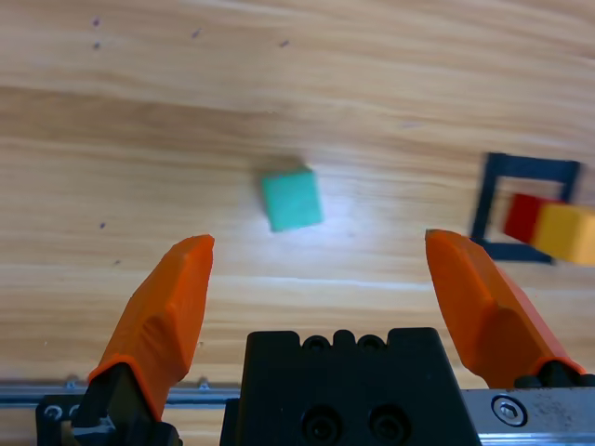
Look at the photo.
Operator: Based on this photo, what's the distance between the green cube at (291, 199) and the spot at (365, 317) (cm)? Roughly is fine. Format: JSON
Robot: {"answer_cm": 15}
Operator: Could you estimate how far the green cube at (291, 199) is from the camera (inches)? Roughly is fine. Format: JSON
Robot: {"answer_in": 11}
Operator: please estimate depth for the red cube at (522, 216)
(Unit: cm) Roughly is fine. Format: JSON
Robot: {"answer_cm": 32}
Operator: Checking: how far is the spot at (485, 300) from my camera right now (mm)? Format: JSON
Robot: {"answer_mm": 100}
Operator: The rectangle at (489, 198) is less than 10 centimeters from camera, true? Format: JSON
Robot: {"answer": false}
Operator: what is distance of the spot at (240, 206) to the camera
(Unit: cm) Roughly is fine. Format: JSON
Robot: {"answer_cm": 31}
